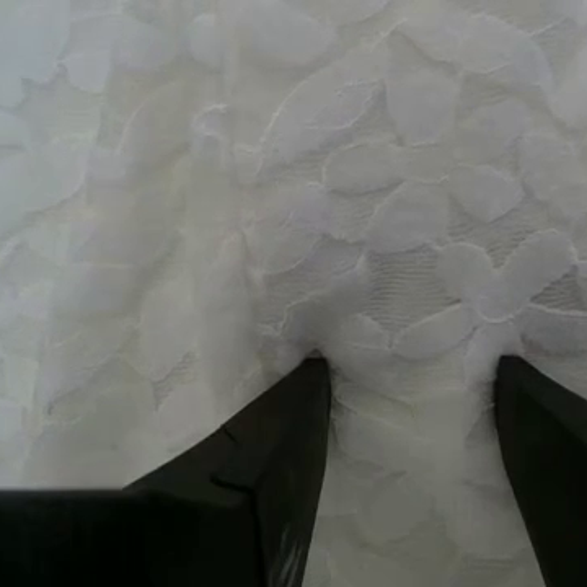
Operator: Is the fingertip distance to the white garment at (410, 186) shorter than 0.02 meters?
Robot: No.
